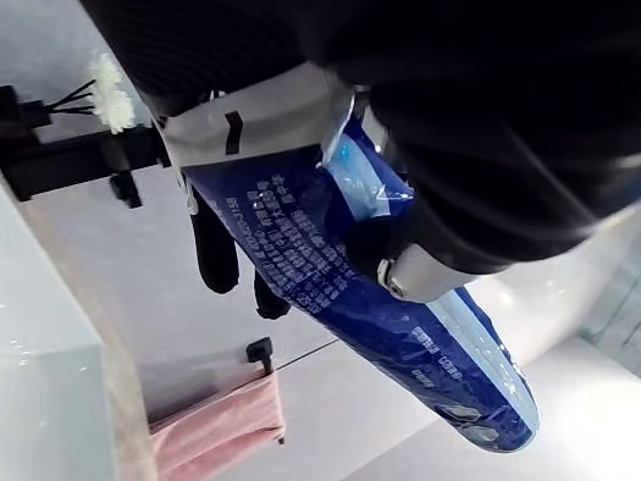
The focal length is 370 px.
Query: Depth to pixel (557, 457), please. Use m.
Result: about 1.296m
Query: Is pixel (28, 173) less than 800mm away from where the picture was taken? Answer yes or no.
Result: yes
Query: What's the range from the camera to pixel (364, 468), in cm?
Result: about 133.7cm
